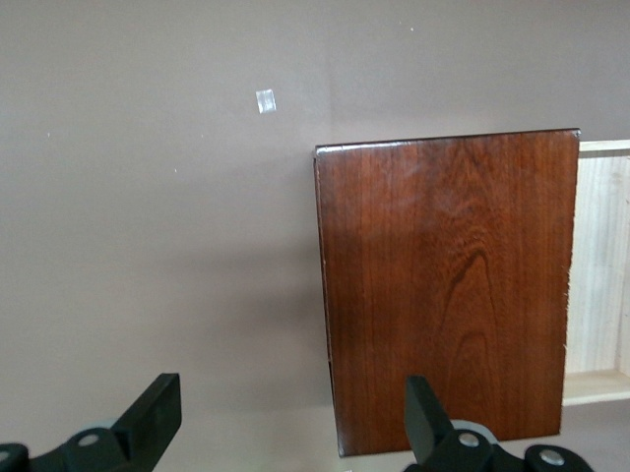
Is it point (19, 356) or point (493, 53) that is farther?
point (19, 356)

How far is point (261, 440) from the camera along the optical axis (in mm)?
652

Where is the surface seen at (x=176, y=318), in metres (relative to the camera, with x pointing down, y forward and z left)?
(0.123, 0.601, 0.223)

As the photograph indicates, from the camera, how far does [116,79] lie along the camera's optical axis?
527 mm

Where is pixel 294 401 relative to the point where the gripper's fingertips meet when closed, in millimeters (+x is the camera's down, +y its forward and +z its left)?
(210, 476, 29)

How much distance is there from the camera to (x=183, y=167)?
1.823 ft

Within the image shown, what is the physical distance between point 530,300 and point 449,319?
87 mm

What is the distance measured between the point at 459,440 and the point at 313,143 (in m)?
0.496

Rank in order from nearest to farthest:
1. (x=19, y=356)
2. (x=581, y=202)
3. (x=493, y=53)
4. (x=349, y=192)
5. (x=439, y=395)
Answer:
(x=349, y=192)
(x=439, y=395)
(x=581, y=202)
(x=493, y=53)
(x=19, y=356)

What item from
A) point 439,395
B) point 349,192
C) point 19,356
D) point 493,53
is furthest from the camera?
point 19,356

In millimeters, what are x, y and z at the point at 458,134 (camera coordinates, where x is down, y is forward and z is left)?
(-157, 564, -208)

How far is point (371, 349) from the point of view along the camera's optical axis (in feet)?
1.309

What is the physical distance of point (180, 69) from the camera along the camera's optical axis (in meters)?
0.528

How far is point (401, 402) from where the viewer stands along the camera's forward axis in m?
0.414

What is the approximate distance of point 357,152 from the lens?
357 mm

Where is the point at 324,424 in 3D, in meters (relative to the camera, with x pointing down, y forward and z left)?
(0.316, 0.651, -0.011)

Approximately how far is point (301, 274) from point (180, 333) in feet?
0.710

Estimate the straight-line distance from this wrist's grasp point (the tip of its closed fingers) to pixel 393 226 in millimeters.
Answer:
237

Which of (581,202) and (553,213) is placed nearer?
(553,213)

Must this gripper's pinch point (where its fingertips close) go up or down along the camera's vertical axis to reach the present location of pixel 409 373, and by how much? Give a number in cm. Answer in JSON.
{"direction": "down", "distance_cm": 8.0}

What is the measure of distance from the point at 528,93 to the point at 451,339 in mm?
394

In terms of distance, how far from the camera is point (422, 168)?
0.363 m

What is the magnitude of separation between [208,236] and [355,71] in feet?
1.062

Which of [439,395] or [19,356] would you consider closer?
[439,395]

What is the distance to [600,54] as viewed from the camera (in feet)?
1.805

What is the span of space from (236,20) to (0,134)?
0.371 metres

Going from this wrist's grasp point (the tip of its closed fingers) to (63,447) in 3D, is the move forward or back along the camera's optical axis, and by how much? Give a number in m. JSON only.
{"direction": "back", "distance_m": 0.061}
